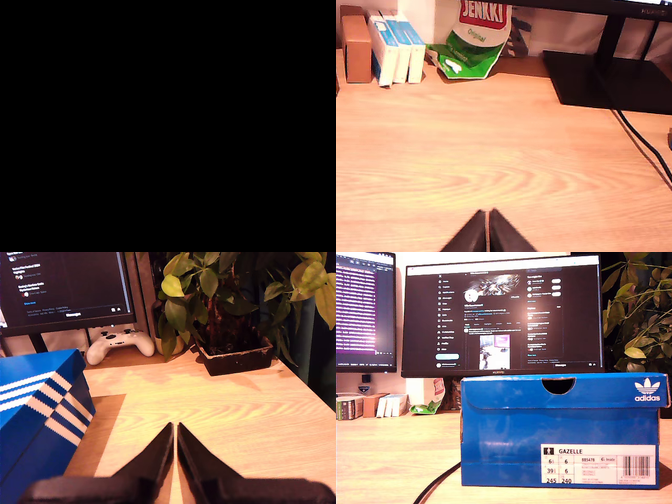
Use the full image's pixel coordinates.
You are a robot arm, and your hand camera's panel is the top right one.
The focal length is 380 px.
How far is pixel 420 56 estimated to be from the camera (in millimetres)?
479

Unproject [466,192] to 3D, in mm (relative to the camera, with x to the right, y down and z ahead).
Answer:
(-32, 57, 325)

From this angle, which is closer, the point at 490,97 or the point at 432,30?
the point at 490,97

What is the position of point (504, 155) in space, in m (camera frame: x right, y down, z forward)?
(0.000, 0.029, 0.383)

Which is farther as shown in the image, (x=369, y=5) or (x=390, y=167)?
(x=369, y=5)

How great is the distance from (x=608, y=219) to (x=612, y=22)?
1.178ft

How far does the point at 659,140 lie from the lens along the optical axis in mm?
458

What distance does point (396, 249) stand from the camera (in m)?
0.262

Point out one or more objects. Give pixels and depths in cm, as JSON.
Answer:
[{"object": "monitor stand", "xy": [614, 81], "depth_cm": 57.9}, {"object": "green packet", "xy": [472, 43], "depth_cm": 57.0}]

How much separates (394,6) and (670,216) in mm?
462

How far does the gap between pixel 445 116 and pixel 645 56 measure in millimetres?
405

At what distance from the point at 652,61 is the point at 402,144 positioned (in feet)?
1.565

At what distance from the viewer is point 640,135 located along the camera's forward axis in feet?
1.441

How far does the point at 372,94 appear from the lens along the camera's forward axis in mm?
448

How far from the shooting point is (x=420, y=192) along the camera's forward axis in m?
0.317

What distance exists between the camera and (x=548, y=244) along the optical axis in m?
0.291

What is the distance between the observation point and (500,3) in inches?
18.69

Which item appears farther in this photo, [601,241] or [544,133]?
[544,133]
